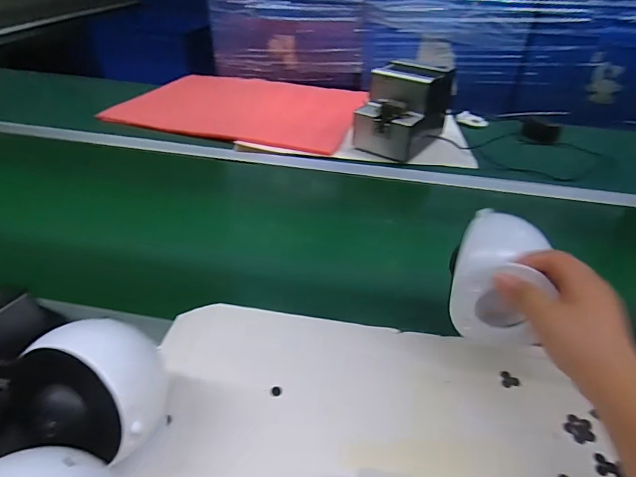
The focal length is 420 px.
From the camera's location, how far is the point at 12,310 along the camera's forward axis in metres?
0.404

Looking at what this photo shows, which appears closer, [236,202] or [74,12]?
[236,202]

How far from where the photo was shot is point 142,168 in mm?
1144

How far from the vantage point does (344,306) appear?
4.110ft

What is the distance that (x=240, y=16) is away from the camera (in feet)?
3.625

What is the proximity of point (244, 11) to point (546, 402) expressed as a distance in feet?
3.622

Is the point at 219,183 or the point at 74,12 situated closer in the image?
the point at 219,183

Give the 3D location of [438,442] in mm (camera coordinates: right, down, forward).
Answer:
(109, 185, 379)

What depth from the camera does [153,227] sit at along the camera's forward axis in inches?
46.07

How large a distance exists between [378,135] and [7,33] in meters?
1.877

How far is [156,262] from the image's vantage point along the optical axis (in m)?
1.160

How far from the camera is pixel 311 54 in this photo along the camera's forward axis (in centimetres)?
116.6

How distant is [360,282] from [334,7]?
75.3cm

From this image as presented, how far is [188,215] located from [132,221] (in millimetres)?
152

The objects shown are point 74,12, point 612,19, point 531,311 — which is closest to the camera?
point 531,311

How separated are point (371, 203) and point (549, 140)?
0.478 m

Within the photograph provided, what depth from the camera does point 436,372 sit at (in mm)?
432

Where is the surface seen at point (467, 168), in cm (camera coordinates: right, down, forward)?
(29.2, -13.6, 81.9)

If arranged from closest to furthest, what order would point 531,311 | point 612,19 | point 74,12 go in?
point 531,311
point 612,19
point 74,12

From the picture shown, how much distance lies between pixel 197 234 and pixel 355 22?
732mm

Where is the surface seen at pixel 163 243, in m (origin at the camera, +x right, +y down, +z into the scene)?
(-0.435, 0.013, 1.181)

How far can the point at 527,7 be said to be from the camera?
99.8cm
